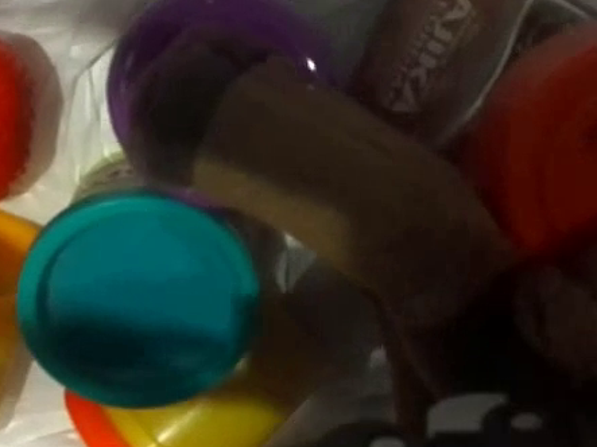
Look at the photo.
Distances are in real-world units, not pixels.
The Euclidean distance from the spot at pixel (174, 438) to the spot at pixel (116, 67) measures 88mm.
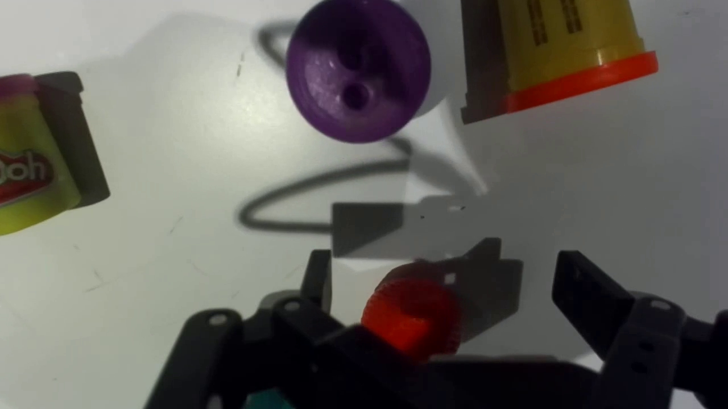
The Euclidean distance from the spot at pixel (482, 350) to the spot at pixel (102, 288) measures 201mm.
